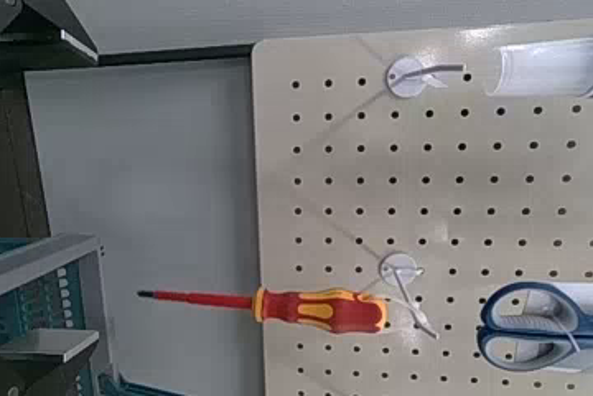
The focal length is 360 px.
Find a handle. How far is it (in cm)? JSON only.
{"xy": [341, 311], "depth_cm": 25.9}
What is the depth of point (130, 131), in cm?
37.8
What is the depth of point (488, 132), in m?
0.30
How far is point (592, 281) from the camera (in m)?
0.32
